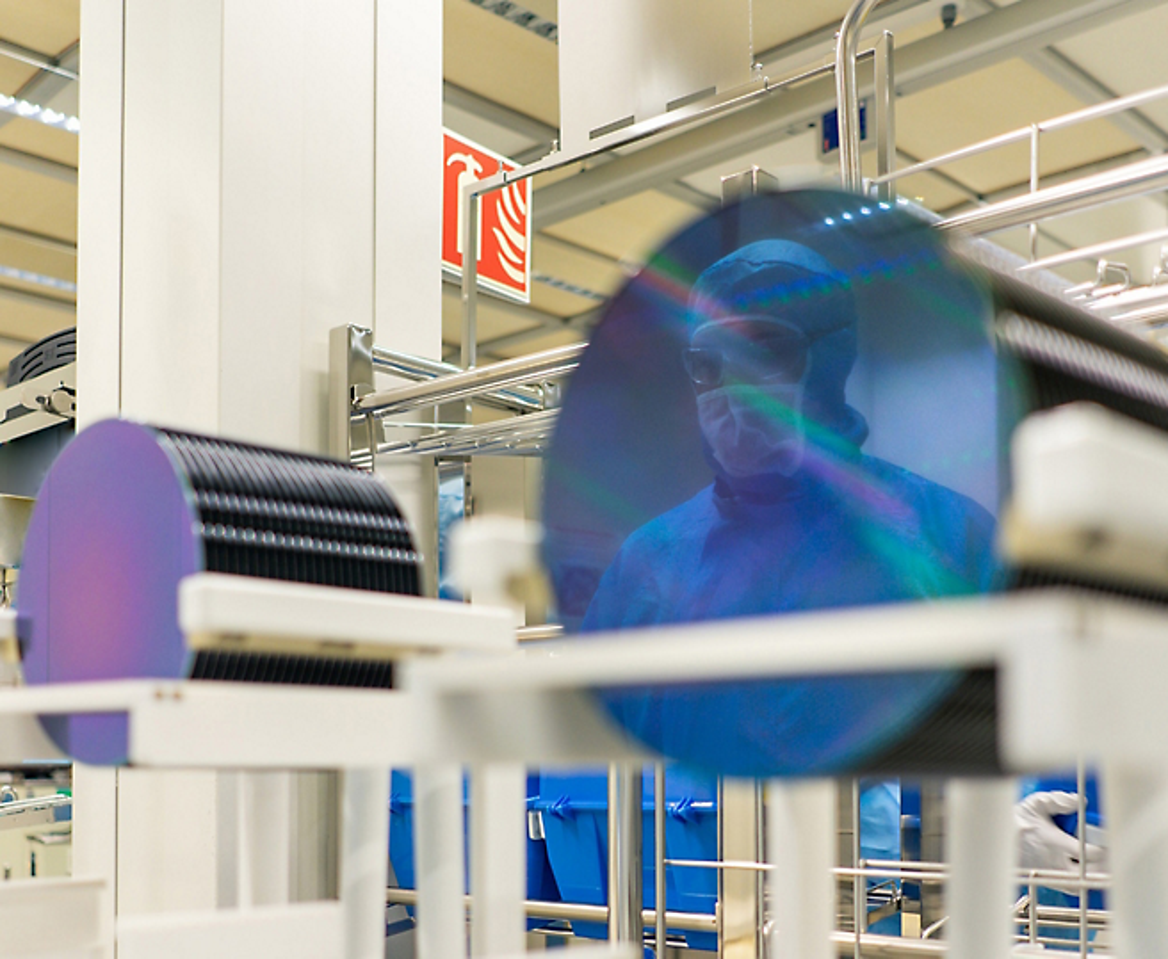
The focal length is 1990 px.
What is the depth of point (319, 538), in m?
2.268
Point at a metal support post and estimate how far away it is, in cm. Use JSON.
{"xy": [470, 274], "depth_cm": 354.4}
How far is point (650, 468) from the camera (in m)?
2.010
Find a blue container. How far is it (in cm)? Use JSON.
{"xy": [592, 838], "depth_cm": 351.3}
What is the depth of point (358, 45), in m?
3.587
